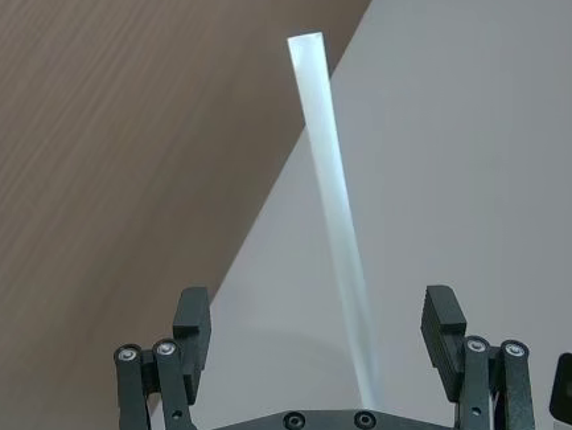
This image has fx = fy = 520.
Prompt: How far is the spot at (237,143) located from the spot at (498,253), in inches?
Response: A straight line from the spot at (237,143) to the spot at (498,253) would be 16.1 inches long.

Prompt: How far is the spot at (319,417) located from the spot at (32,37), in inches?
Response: A straight line from the spot at (319,417) to the spot at (32,37) would be 13.0 inches long.

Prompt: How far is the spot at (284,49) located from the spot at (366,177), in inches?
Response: A straight line from the spot at (284,49) to the spot at (366,177) would be 10.0 inches long.

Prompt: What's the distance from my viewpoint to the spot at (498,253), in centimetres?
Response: Seen from the camera, the spot at (498,253) lies at a depth of 75.0 centimetres.

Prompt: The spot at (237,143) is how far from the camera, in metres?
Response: The spot at (237,143) lies at roughly 0.681 metres from the camera.

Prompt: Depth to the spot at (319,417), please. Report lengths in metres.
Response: The camera sees the spot at (319,417) at a depth of 0.130 metres.

